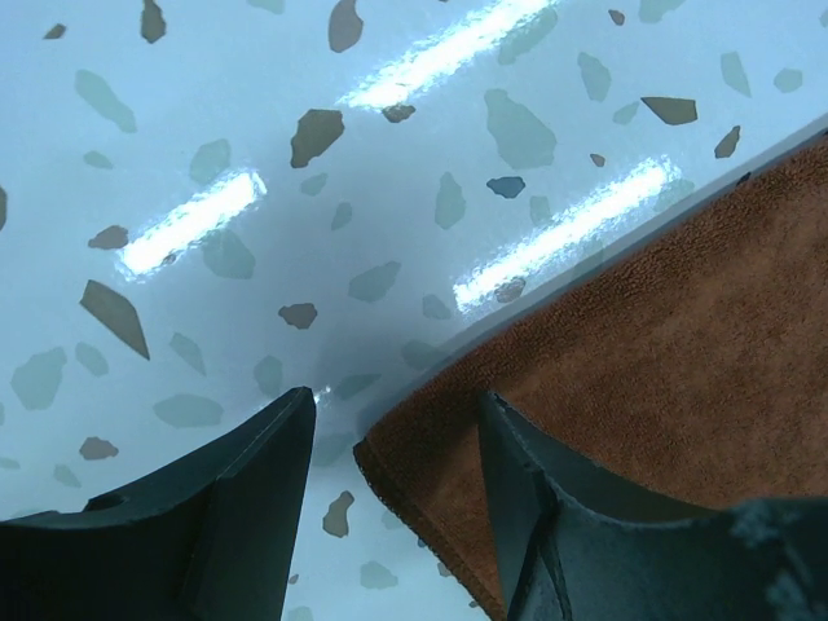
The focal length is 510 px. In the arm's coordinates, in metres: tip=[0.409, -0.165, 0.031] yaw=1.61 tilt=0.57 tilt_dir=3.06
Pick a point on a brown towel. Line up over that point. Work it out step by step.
Brown towel: at (679, 368)
Spot straight below the gripper: (392, 377)
Gap right in the picture ≈ 0.097 m
Gap up in the picture ≈ 0.001 m
Picture right, in the arm's axes = (cos(yaw), sin(yaw)) = (cos(1.61), sin(1.61)) = (-0.039, 0.999)
Picture up, in the arm's axes = (-sin(yaw), cos(yaw)) = (-0.999, -0.039)
Move = gap right × picture right + gap up × picture up = 0.097 × (-0.039, 0.999) + 0.001 × (-0.999, -0.039) = (-0.005, 0.097) m
New position = tip + move = (0.409, -0.165) + (-0.005, 0.097) = (0.404, -0.068) m
Length of the move = √((-0.005)² + 0.097²) = 0.097 m
Lined up before moving (within 0.02 m)? 0.097 ≥ 0.02, so no
